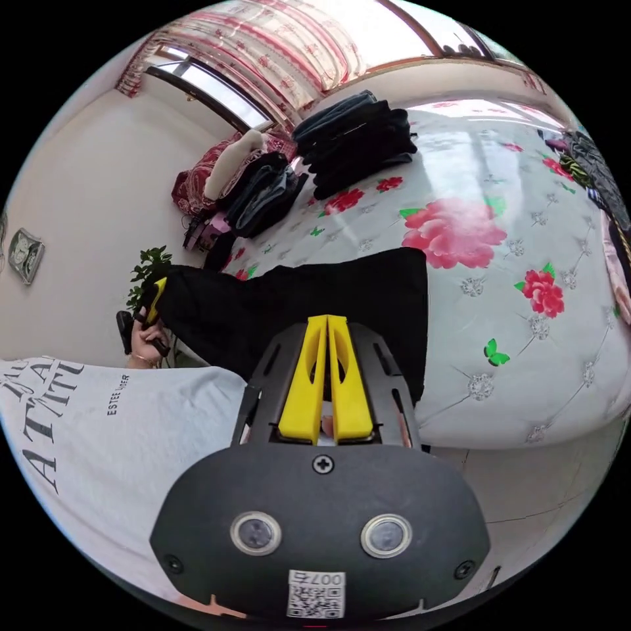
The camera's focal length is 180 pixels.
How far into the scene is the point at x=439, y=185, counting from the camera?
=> 11.9 in
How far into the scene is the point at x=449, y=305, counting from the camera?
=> 8.7 in
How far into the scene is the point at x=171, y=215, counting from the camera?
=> 41.6 in
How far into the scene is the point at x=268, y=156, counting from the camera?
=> 21.2 in
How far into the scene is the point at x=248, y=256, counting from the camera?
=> 30.5 in
